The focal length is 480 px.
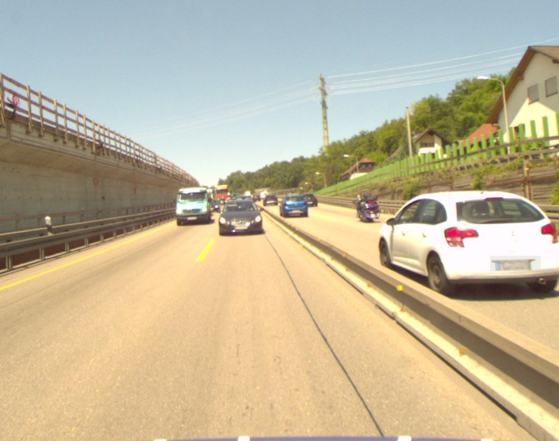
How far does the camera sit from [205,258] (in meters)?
13.2

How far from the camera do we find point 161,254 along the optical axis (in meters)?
14.5

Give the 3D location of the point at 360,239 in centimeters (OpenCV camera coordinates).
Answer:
(282, 65, 1754)

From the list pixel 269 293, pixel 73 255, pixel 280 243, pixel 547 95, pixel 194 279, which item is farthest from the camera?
pixel 547 95

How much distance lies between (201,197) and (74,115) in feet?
31.0

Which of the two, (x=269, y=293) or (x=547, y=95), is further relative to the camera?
(x=547, y=95)

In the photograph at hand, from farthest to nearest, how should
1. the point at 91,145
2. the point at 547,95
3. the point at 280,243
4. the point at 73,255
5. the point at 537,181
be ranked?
the point at 547,95 > the point at 91,145 > the point at 537,181 > the point at 280,243 > the point at 73,255

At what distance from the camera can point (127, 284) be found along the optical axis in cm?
942

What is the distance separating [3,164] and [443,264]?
17133 millimetres

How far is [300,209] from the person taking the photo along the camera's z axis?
30559mm

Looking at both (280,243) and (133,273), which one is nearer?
(133,273)

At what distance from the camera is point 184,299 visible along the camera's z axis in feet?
25.7

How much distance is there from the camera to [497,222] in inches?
225

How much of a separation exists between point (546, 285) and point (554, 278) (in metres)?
0.12

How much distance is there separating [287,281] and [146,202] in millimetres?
37342

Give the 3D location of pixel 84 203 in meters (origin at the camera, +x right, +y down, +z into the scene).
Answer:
(-11.41, -0.96, 26.66)

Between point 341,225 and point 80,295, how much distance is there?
17597mm

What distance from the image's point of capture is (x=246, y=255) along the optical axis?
13.7m

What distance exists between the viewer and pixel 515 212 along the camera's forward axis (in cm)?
573

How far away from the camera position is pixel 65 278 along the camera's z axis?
10.4m

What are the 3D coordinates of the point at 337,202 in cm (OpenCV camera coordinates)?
(561, -196, 4961)

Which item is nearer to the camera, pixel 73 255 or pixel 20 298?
pixel 20 298

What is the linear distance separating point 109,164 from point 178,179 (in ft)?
106
